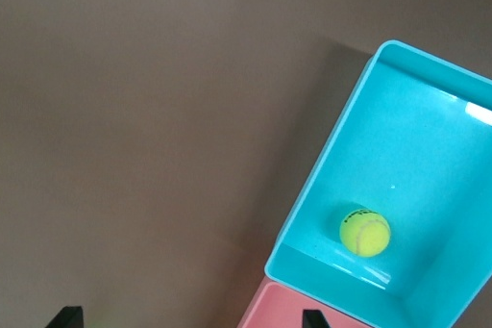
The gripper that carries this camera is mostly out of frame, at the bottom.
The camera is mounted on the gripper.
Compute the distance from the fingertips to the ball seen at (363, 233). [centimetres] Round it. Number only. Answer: 39
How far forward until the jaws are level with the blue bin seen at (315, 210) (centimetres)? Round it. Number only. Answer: 39
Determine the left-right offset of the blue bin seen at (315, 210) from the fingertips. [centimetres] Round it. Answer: right 16
